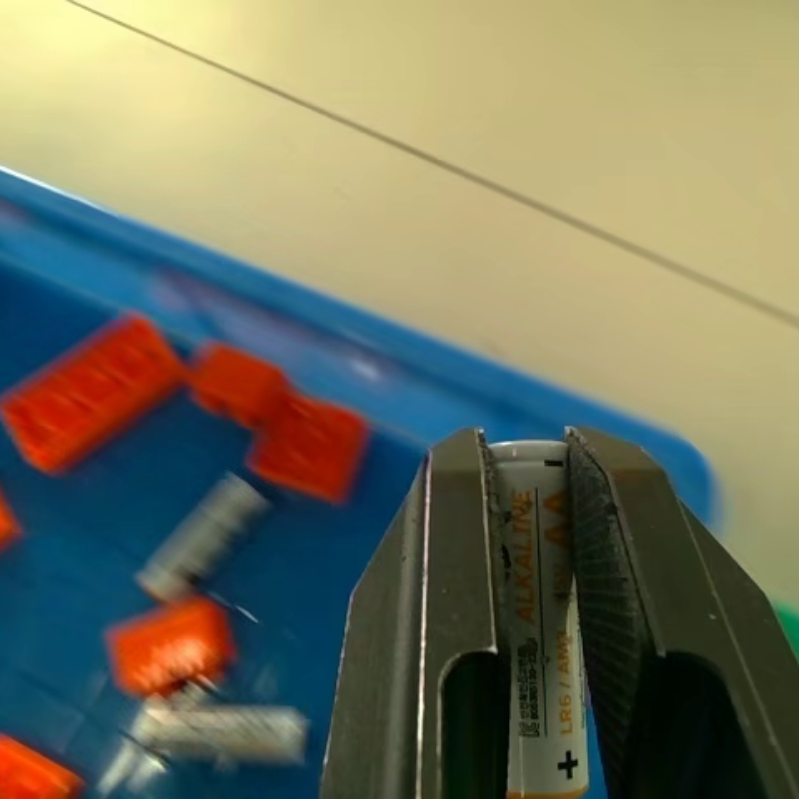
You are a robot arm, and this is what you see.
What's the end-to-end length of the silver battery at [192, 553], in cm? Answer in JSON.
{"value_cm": 4.6}
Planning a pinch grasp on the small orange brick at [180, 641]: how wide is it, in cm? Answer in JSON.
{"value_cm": 2.4}
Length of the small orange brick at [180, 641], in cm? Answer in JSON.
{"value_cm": 3.7}
